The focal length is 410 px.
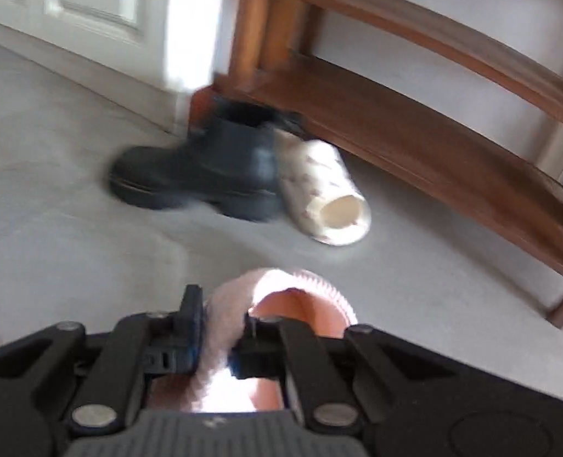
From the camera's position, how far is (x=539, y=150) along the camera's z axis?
0.679 metres

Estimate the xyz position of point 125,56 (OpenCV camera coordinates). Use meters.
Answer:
(-0.247, -0.280, 0.589)

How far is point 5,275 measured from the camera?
0.373 meters

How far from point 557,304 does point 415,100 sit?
45.3 cm

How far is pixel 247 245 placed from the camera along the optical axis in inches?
19.73

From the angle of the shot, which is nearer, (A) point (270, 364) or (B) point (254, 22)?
(A) point (270, 364)

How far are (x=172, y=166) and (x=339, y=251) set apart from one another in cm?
24.2

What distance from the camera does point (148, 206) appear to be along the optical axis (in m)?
0.502

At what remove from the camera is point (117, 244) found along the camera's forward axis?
450mm

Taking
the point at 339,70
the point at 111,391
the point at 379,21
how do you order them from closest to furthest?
the point at 111,391 → the point at 379,21 → the point at 339,70

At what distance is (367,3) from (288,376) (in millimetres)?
539

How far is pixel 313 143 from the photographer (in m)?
0.565

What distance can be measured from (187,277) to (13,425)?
40.2 centimetres

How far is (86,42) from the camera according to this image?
613 millimetres

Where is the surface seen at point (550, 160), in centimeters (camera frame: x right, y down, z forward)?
(53.4, -12.2, 67.7)

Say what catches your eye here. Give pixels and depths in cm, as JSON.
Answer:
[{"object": "black chunky-soled ankle boot", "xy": [200, 170], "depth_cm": 50.9}, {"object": "brown wooden shoe rack", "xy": [443, 49], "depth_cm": 42.9}]

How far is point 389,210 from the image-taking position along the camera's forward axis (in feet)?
2.042

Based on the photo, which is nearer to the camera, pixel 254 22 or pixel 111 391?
pixel 111 391
